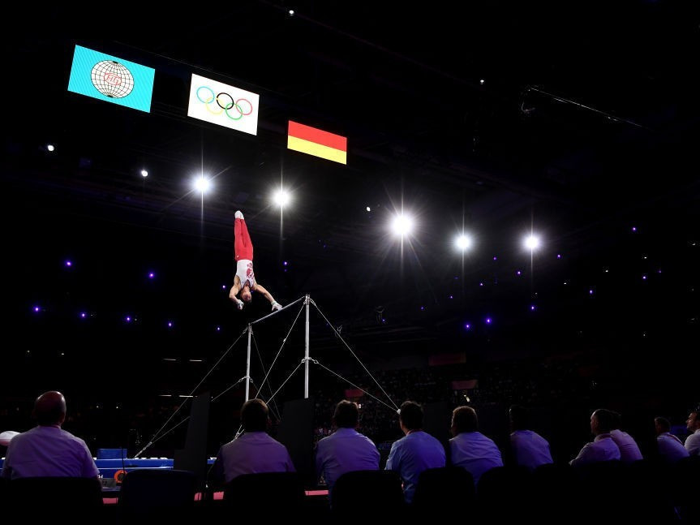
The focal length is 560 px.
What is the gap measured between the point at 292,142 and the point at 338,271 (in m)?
10.2

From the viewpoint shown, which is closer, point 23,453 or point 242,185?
point 23,453

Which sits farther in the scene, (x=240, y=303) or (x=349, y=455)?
(x=240, y=303)

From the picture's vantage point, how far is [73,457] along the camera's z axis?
347 centimetres

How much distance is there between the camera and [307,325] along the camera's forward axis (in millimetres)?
6192

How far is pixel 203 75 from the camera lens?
6.68 m

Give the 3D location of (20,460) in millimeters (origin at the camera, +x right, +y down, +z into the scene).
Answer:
(-1960, 1179, 3360)

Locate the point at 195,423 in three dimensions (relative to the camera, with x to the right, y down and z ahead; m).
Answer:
(-1.34, 1.40, 4.87)

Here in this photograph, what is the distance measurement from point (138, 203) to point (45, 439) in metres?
7.78

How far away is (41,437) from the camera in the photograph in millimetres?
3423

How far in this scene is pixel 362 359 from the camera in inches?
845

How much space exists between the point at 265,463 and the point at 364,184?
7.52 meters

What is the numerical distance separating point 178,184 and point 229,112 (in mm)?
3740

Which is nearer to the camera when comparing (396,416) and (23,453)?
(23,453)

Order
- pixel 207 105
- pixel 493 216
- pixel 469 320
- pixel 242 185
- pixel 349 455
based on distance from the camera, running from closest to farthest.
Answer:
pixel 349 455 → pixel 207 105 → pixel 242 185 → pixel 493 216 → pixel 469 320

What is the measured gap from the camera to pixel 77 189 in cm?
975

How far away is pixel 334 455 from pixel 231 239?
10147 mm

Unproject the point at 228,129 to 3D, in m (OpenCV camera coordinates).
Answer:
(-1.47, -1.62, 6.79)

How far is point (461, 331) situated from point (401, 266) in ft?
11.5

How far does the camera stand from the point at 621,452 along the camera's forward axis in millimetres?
5142

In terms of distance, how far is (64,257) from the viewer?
14587 mm

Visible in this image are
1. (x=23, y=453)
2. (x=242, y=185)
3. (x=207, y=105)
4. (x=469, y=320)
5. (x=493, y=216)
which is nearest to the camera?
(x=23, y=453)

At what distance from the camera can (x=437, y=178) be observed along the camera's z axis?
11617 millimetres
